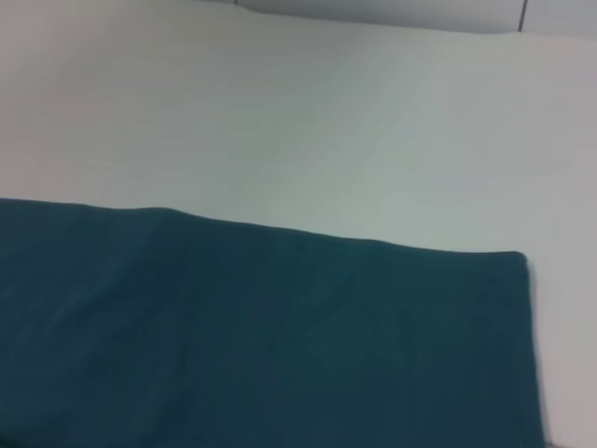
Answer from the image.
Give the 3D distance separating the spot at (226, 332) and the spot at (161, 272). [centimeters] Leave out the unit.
7.7

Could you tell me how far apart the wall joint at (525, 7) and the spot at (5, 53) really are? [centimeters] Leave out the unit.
61.1

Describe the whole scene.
A dark teal piece of cloth lies mostly flat on a plain white surface, filling much of the lower part of the view. Behind the surface, a strip of pale grey with thin dark vertical lines shows along the top.

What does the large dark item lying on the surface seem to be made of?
Fabric or cloth

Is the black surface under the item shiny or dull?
The surface under the item isn't black; it is white or very pale.

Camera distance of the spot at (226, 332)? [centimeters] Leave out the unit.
39.3

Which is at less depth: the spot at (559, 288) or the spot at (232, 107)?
spot at (559, 288)

